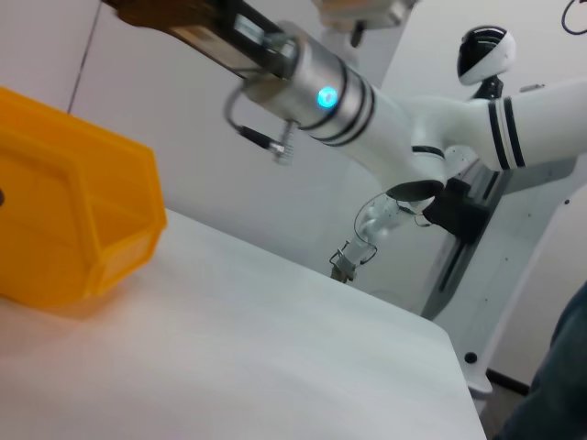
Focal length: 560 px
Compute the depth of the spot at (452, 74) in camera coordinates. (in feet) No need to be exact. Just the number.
8
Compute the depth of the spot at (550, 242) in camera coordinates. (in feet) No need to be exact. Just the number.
8
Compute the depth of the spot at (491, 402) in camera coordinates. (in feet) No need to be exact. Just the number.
8
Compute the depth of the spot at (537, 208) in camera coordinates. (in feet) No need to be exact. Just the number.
6
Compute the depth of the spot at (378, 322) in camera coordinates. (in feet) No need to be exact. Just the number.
2
